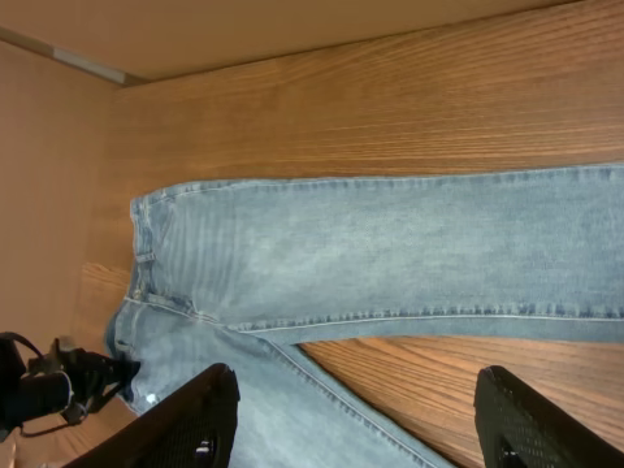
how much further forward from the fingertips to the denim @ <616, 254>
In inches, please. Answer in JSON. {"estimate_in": 10.3}
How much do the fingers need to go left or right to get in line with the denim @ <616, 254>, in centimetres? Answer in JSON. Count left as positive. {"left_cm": -23.1}
